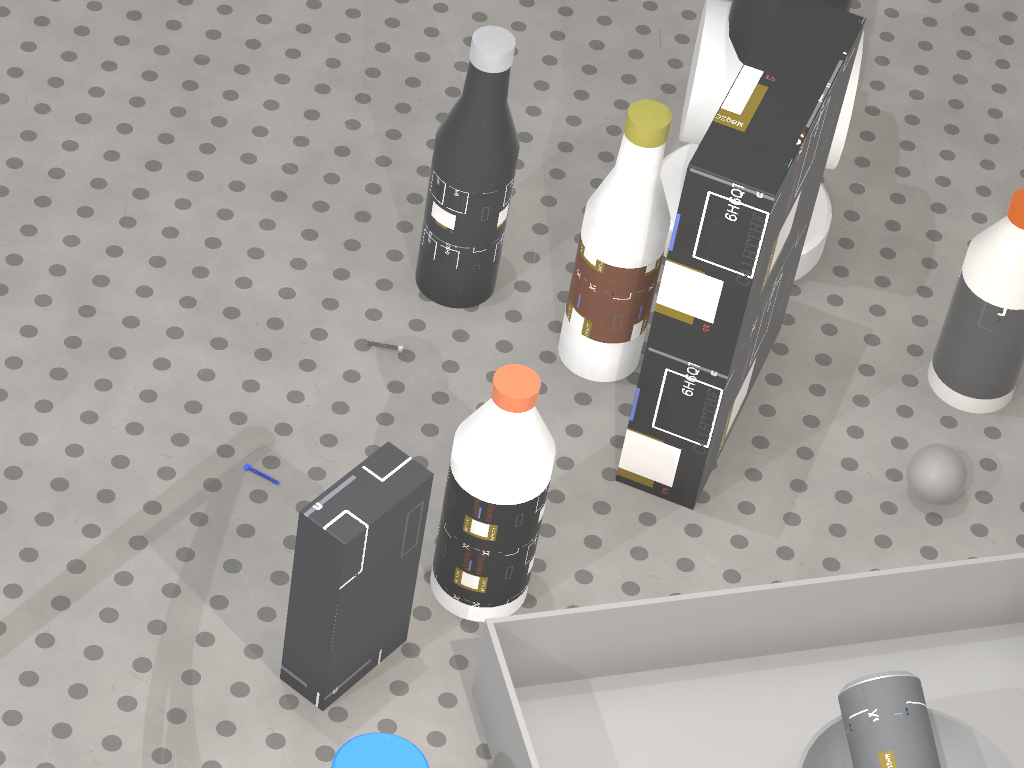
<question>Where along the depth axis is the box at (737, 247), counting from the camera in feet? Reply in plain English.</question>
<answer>Maybe 6 feet.</answer>
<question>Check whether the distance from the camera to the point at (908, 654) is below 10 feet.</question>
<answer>yes</answer>
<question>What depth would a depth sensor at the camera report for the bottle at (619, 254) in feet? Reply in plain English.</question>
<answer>Maybe 7 feet.</answer>
